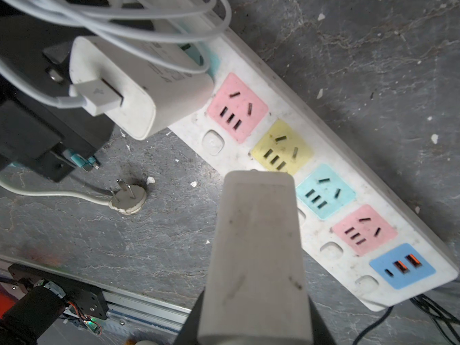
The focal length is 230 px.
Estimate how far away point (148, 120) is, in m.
0.116
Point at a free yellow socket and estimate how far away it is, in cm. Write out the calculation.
Location: (282, 151)
Opposite edges: (263, 134), (300, 167)
Span in the image = √((300 − 263)² + (167 − 134)²) = 50 px
Actual span ≈ 3.5 cm
Depth = focal length × actual span / span in the image = 230 × 3.5 / 50 = 16.1 cm
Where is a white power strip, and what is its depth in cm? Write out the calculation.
Location: (255, 128)
Opposite edges: (214, 92), (418, 294)
Span in the image = √((418 − 214)² + (294 − 92)²) = 287 px
Actual span ≈ 21.9 cm
Depth = focal length × actual span / span in the image = 230 × 21.9 / 287 = 17.6 cm
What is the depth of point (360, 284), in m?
0.199
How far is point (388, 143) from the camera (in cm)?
17.0
